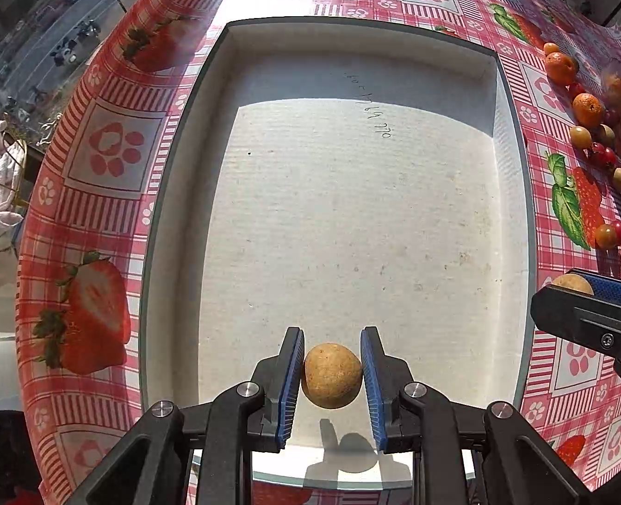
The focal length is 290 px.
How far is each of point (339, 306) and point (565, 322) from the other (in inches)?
4.41

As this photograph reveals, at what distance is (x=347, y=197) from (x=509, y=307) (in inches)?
4.70

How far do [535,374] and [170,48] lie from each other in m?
0.389

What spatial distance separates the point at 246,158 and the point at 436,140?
12.1cm

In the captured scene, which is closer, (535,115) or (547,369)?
(547,369)

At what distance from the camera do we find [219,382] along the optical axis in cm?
14.9

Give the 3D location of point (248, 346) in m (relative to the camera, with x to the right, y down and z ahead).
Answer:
(-0.035, 0.052, 0.151)

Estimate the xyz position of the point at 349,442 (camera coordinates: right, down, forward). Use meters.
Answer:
(0.021, 0.111, 0.140)

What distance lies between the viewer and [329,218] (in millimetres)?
159

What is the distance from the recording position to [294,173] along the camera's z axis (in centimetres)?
16.4

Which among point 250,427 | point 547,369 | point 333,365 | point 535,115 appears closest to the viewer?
point 250,427

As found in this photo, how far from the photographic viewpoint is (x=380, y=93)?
0.170 m

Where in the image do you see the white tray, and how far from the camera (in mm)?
[510,140], 147 mm

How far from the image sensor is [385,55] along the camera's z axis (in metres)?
0.172

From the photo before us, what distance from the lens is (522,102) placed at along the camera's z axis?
17.0 centimetres

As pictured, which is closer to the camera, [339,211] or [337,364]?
[337,364]

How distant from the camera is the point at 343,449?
139 millimetres

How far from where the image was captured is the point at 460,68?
0.165 m
